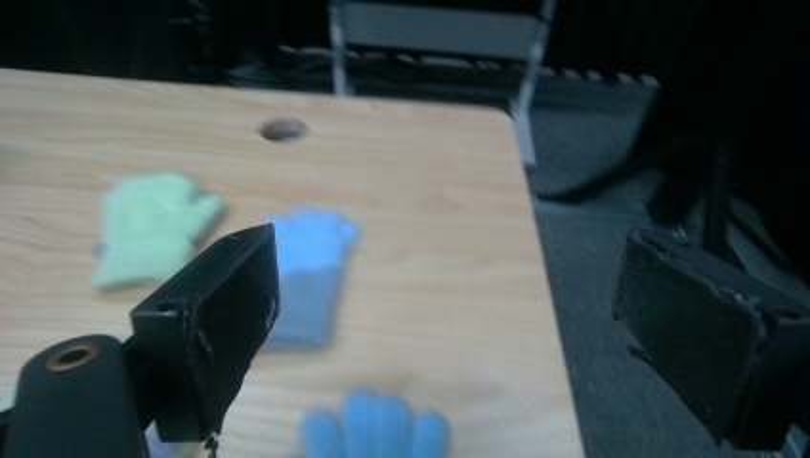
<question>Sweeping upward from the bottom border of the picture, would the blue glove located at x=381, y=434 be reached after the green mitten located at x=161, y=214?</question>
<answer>No.</answer>
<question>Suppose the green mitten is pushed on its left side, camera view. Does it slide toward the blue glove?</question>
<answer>Yes.</answer>
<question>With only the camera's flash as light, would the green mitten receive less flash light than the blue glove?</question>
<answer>Yes.</answer>
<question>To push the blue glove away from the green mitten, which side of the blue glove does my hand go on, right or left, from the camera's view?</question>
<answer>Left.</answer>
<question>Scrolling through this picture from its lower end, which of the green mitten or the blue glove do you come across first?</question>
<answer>The blue glove.</answer>
